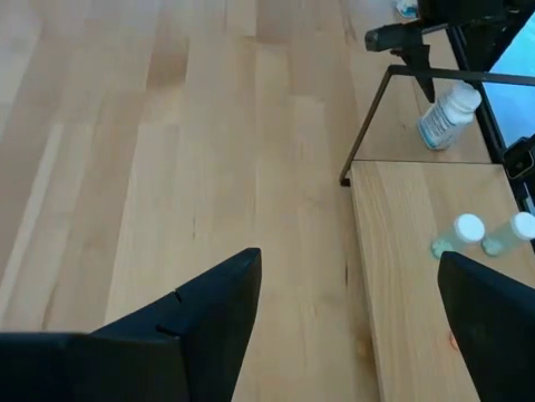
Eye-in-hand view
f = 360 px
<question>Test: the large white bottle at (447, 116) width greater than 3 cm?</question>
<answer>Yes.</answer>
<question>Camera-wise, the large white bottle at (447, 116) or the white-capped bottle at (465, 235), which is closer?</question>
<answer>The white-capped bottle, I think.</answer>
